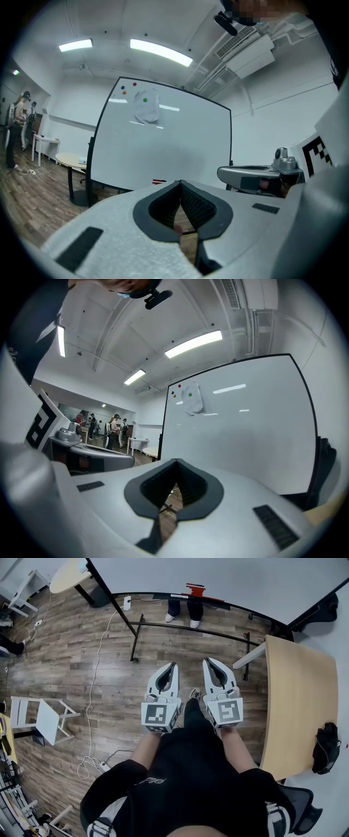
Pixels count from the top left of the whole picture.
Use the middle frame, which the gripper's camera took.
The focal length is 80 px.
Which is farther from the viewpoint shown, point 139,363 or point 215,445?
point 139,363

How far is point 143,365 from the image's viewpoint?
2.587 metres

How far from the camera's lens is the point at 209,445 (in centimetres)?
51.9

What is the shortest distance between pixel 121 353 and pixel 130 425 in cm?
387.3

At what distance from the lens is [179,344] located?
51.51 inches

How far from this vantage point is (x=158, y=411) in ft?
12.075

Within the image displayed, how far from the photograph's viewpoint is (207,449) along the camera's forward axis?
1.706 feet

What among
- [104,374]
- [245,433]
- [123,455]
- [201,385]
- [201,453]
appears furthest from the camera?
[104,374]

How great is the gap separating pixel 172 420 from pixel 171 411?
0.327 ft

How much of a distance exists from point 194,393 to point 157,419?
10.131 ft

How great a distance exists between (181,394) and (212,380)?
31.2cm

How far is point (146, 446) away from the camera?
3.874m

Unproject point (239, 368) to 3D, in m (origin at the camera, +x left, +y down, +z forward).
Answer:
(-0.464, -0.369, 0.451)

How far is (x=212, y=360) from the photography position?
79.08 inches

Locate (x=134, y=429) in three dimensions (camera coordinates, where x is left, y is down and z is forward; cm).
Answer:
(238.8, 64.3, 449.4)

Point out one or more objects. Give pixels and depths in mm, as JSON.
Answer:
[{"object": "whiteboard", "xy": [240, 426], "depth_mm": 412}]

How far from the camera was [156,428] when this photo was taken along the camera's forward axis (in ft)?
12.222

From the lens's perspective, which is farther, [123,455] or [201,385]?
[201,385]
